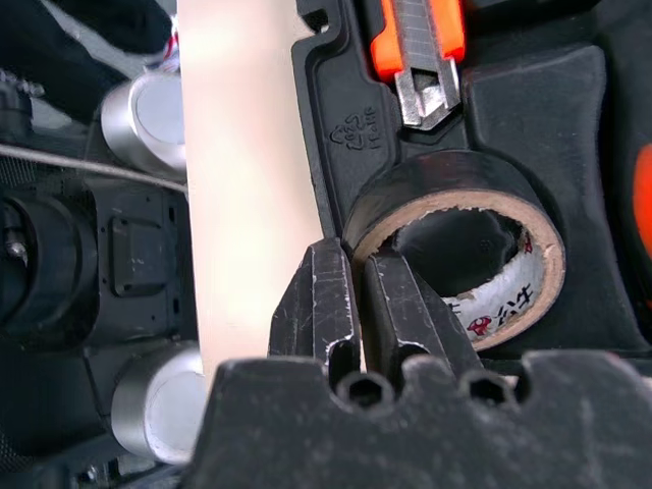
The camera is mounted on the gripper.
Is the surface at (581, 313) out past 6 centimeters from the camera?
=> yes
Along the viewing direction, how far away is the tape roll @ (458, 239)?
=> It's roughly 11.2 centimeters from the lens.
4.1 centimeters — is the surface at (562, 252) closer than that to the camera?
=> no
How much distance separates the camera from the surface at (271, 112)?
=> Around 15.4 centimeters.
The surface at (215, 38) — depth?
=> Around 16.5 centimeters.
